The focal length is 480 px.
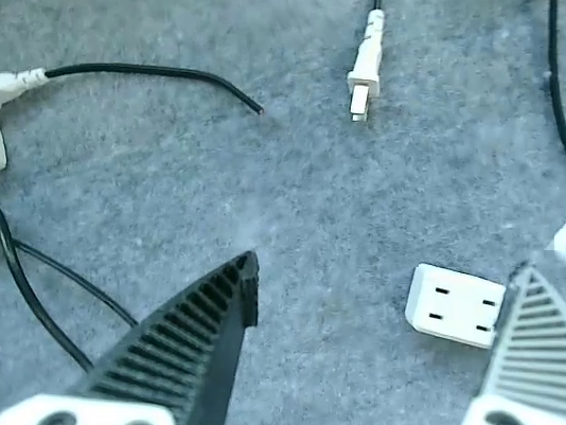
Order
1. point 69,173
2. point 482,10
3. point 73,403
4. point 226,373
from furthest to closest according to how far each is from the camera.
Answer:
point 69,173 → point 482,10 → point 226,373 → point 73,403

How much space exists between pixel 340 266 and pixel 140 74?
0.147 metres

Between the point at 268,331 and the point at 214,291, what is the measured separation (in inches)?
5.62

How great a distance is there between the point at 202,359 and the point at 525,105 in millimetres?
203

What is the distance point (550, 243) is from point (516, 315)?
0.147 meters

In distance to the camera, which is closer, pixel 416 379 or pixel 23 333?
pixel 416 379

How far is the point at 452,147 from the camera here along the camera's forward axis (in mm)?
232

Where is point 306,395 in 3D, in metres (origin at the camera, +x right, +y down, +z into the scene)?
(0.012, 0.093, 0.245)

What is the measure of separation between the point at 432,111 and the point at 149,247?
0.161 m

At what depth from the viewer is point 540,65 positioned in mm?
225

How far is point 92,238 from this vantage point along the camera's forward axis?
0.860 ft

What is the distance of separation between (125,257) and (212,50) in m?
0.120

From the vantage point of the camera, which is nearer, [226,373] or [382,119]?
[226,373]

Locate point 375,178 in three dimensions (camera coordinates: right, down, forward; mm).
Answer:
(46, -17, 238)

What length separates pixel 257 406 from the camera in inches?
9.80

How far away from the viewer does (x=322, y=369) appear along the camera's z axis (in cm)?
24.4

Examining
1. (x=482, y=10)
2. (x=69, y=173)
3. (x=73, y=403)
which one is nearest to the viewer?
(x=73, y=403)

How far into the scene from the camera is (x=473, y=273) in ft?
0.758

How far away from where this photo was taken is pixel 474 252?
0.231 metres

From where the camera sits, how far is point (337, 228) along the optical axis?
0.789 feet

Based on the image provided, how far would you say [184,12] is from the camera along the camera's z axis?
253mm

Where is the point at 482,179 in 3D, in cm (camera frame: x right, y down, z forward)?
(9.6, -1.6, 23.0)

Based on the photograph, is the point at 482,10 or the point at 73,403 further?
the point at 482,10
